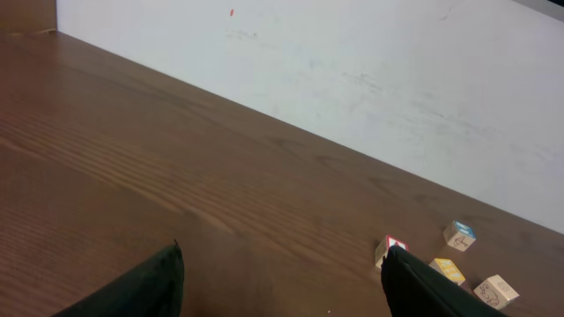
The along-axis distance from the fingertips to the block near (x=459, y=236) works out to 269 mm.
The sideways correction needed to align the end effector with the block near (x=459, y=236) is 269 mm to the right.
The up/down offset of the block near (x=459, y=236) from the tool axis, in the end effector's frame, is 226 mm down.
